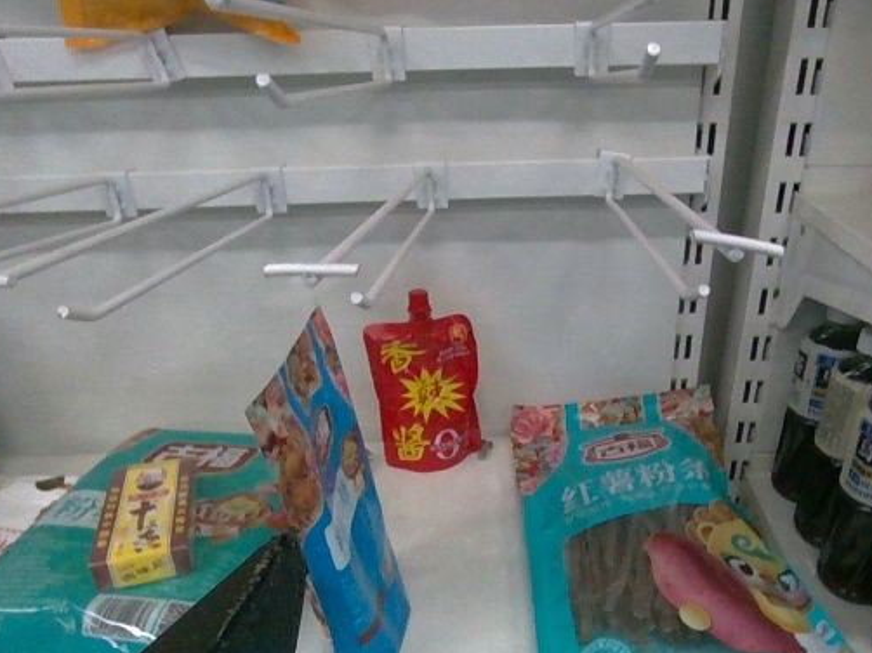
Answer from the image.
Is 180 mm more than the distance from the fingertips to the blue pouch? No
Looking at the image, how far left or right of the fingertips is the teal snack bag? In the left-right direction, the teal snack bag is displaced from the claw by 100 mm to the right.
Should the gripper go up or down in the onboard camera view so it's aimed squarely at the teal snack bag? As shown by the wrist cam, the gripper reaches the teal snack bag in aim by moving down.
Along the gripper's forward direction, how far do the fingertips have left to the teal snack bag? Along the gripper's pointing direction, the teal snack bag lies ahead of the fingertips by 269 mm.
